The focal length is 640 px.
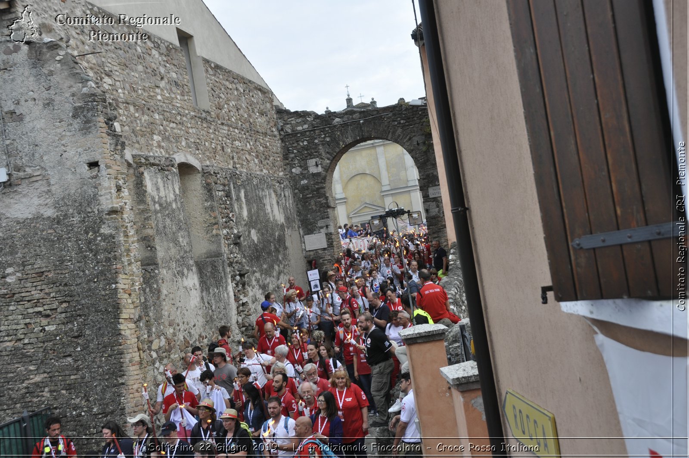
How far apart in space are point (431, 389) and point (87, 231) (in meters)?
5.92

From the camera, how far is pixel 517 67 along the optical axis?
2.29 metres

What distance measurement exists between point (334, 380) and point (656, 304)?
5.51m

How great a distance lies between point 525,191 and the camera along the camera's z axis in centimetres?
299

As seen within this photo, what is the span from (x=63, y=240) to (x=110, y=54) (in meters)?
3.54

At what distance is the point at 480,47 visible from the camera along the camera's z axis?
3396 millimetres

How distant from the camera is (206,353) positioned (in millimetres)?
12062

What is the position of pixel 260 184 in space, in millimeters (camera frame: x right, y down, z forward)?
(-2308, -1216, 17562)

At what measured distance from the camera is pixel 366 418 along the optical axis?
6965 mm

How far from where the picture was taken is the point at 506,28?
2.91 m

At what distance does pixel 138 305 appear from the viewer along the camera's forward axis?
955 cm

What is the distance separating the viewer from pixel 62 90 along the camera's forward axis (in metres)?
9.41

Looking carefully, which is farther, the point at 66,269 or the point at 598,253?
the point at 66,269

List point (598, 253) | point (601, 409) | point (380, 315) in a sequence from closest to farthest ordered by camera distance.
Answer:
point (598, 253) < point (601, 409) < point (380, 315)

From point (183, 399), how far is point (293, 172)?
489 inches

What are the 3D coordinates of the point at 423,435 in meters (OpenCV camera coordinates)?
(0.71, 1.87, 5.79)

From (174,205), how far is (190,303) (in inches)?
73.2

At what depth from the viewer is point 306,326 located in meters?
13.1

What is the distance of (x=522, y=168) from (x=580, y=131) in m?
0.92

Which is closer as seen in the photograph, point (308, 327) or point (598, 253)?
point (598, 253)

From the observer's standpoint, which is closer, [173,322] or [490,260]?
[490,260]

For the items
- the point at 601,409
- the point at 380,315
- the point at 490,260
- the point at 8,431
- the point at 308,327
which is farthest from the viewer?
the point at 308,327

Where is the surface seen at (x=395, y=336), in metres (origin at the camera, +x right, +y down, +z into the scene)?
(0.71, 1.51, 8.98)
